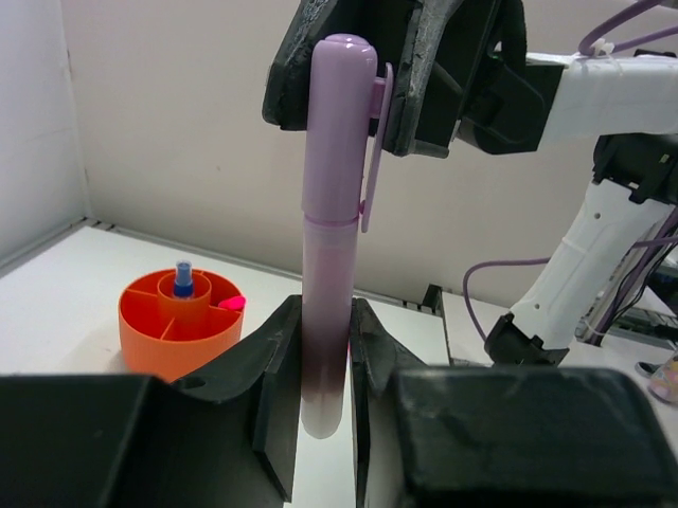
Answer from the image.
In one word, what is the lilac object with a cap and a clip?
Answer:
Marker
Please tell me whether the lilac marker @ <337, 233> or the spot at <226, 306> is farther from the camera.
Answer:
spot at <226, 306>
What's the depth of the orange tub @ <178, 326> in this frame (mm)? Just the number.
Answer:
492
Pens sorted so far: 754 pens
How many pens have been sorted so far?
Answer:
754 pens
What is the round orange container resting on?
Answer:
The orange container is on the white table.
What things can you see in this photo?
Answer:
A lilac marker held by black grippers, an orange tub with items in it, a white robot arm and some purple cables on a white table.
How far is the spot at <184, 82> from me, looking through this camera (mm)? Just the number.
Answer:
718
